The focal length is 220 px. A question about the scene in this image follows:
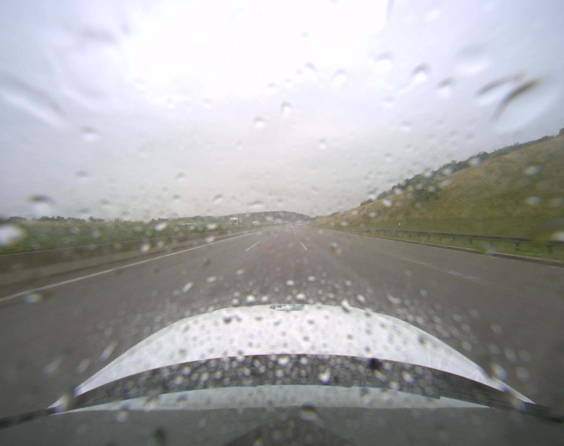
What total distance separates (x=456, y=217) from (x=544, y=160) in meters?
7.91

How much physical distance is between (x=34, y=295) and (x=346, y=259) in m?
9.32

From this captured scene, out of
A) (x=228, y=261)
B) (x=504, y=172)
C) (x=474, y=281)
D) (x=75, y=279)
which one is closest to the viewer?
(x=474, y=281)

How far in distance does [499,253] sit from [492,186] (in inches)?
565

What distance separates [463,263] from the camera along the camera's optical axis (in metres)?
7.74

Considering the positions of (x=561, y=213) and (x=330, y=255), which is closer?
(x=330, y=255)

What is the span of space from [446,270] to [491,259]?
384cm

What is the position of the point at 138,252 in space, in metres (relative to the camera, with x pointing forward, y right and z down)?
(10.76, -7.08, 1.43)

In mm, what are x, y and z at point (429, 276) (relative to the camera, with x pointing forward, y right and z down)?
(6041, 4140, 1470)

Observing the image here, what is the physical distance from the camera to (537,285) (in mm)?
4932

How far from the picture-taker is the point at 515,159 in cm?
2158

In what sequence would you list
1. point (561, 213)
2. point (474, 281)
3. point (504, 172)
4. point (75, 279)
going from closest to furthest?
point (474, 281)
point (75, 279)
point (561, 213)
point (504, 172)

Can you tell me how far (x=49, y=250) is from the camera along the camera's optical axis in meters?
7.39

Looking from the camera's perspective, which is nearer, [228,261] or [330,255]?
[228,261]

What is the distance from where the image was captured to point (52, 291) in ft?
17.5

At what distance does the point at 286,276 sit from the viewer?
6.24m

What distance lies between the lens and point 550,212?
12500mm

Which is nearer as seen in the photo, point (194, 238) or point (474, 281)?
point (474, 281)

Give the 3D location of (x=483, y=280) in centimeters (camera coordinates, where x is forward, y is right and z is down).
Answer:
(551, 517, 147)

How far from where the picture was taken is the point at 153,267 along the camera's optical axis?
7846 millimetres

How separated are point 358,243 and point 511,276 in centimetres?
1010

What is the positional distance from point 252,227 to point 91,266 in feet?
121

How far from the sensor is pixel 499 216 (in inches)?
606
